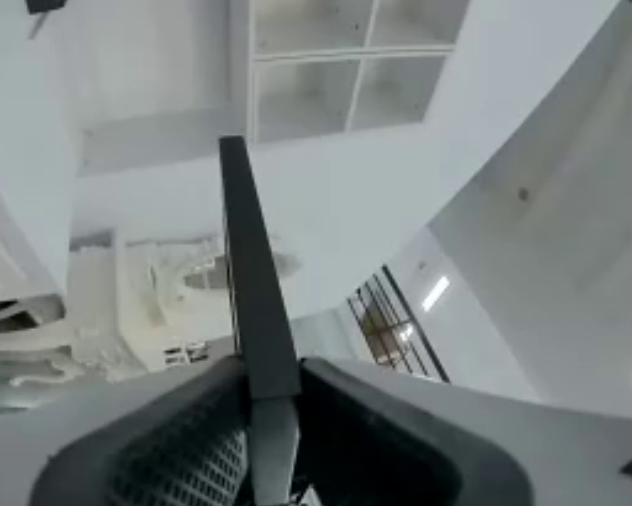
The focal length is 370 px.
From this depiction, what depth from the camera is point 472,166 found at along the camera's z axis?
2041 mm

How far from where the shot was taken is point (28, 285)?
0.648m

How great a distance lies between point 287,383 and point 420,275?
6216mm

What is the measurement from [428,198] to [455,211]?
443.0 centimetres

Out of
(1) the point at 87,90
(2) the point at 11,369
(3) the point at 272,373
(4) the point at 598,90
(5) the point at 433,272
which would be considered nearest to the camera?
(3) the point at 272,373

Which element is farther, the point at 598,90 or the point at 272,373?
the point at 598,90

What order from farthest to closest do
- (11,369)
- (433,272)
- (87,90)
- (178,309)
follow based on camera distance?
(433,272), (178,309), (11,369), (87,90)

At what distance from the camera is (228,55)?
3.244ft

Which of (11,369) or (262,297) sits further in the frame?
(11,369)

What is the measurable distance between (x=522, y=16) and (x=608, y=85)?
4089 mm

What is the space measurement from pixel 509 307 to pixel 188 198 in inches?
219.02

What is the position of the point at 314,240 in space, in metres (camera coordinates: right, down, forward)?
(-0.006, -0.064, 2.008)

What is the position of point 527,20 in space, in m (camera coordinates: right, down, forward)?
(0.901, -0.910, 1.249)

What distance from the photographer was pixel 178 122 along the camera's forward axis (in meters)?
1.058

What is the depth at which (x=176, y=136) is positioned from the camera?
1.019m

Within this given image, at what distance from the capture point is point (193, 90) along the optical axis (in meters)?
1.046

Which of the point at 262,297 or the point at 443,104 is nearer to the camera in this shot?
the point at 262,297

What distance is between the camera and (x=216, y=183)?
140.5 cm

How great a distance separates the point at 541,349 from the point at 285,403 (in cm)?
636.7

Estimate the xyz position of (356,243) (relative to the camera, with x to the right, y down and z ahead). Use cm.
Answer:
(24.1, -5.5, 221.9)

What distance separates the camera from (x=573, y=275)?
520.2cm

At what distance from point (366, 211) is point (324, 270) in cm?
57.0

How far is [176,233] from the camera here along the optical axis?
157.8 centimetres
